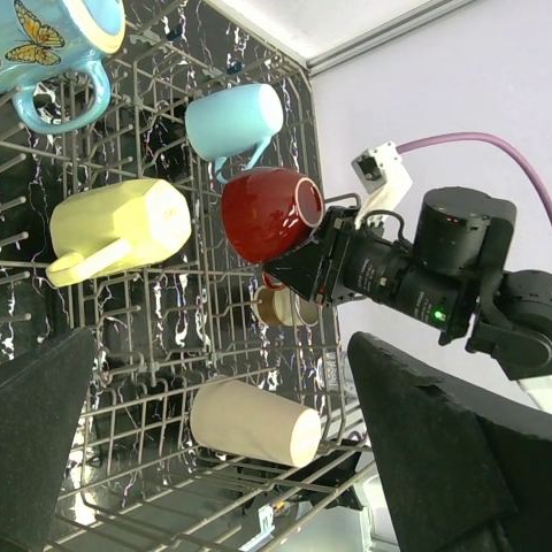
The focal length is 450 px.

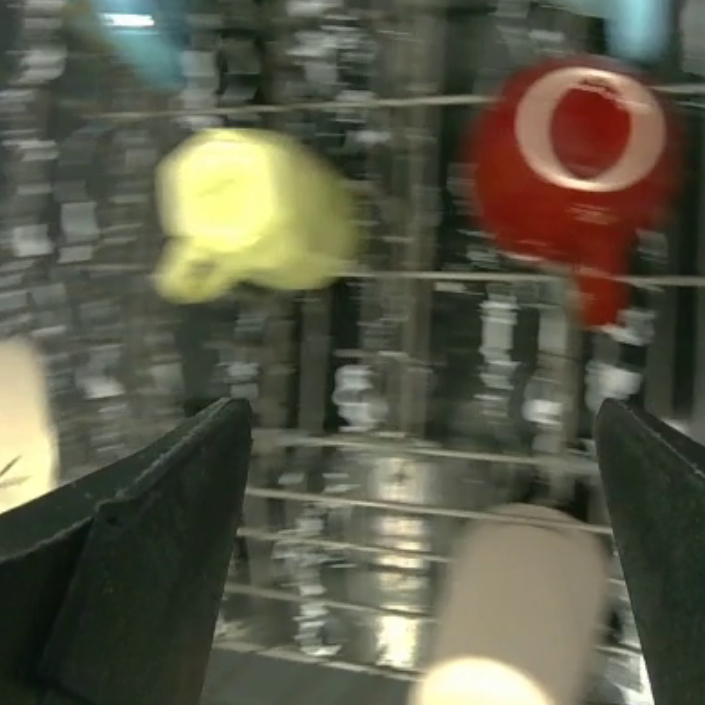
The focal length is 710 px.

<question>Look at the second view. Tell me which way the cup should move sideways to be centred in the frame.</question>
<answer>Left.</answer>
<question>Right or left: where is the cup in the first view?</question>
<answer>Left.</answer>
